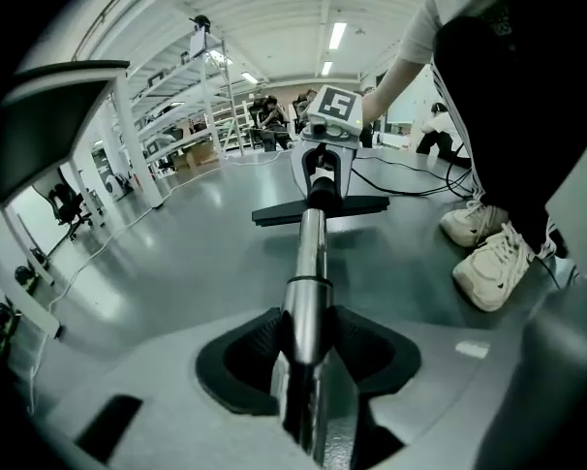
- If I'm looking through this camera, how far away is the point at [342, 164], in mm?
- 220 millimetres.
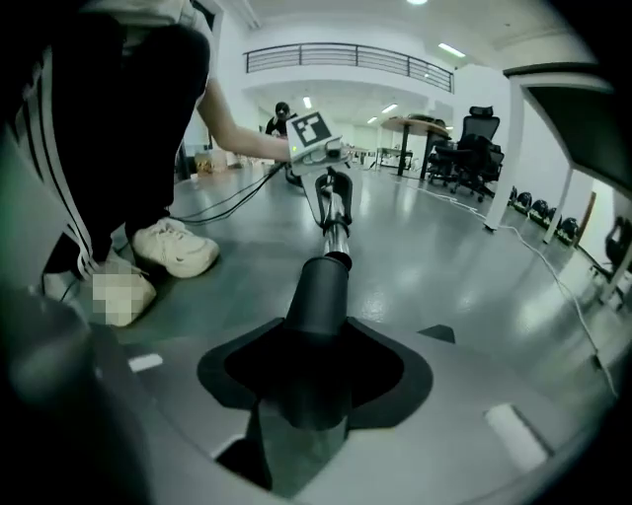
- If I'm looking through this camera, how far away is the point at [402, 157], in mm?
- 1673 millimetres.
